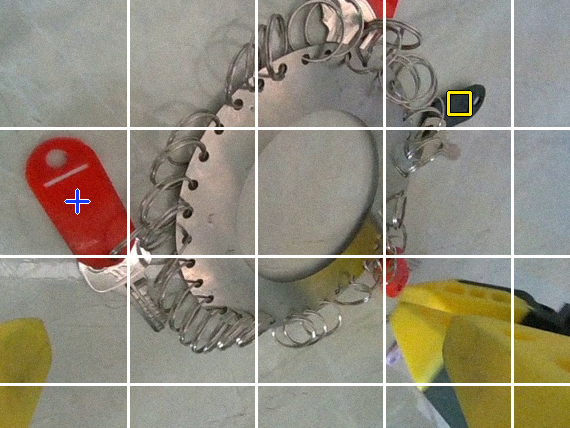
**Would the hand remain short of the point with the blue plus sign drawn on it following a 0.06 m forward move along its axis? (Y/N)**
N.

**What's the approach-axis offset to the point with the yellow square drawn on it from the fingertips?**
0.152 m.

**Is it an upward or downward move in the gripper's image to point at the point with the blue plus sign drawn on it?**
Up.

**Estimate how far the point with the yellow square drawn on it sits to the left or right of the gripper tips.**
Right: 0.122 m.

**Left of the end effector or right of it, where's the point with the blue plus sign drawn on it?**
Left.

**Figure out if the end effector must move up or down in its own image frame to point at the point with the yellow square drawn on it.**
Up.

